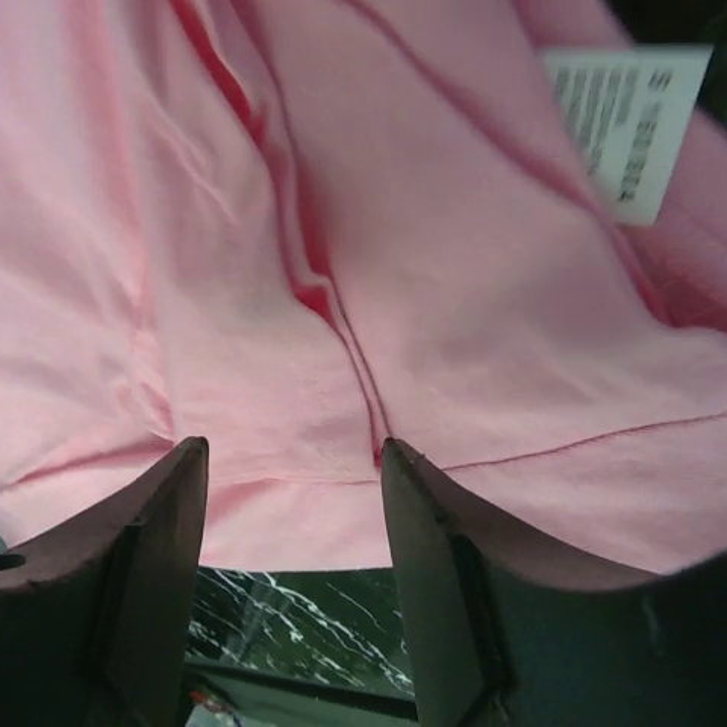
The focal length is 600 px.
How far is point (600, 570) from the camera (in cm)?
6.6
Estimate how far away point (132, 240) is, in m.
0.178
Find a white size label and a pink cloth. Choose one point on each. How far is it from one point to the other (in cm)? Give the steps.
White size label: at (624, 99), depth ≈ 10.0 cm
Pink cloth: at (296, 234), depth ≈ 14.3 cm
Offset in the image plane ≈ 5.8 cm
Depth offset = 14.3 - 10.0 = 4.3 cm
Total distance = sqrt(offset in the image plane^2 + depth offset^2) = sqrt(5.8^2 + 4.3^2) = 7.2 cm
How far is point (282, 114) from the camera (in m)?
0.126
